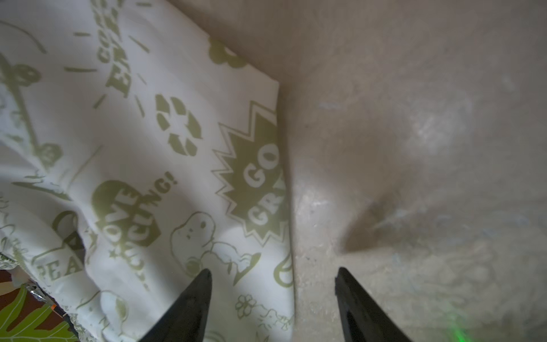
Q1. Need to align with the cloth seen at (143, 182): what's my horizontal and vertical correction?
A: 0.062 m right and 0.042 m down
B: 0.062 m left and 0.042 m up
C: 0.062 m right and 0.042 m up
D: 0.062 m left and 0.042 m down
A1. B

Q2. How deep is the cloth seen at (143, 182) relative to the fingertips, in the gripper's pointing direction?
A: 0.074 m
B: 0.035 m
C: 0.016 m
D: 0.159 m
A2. C

